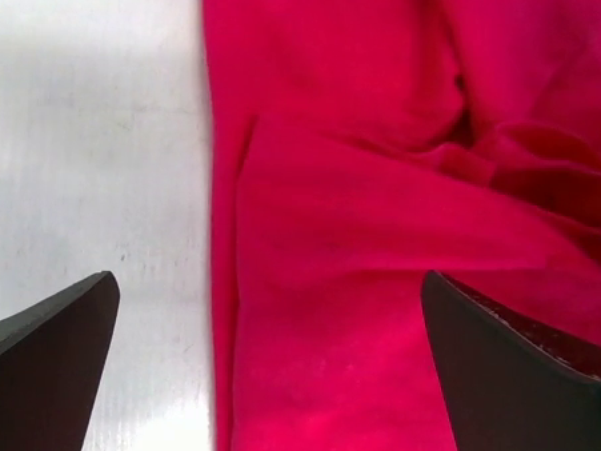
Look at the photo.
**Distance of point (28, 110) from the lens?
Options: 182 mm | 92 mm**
182 mm

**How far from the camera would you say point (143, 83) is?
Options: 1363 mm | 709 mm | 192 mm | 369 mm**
192 mm

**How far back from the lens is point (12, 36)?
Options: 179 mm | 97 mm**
179 mm

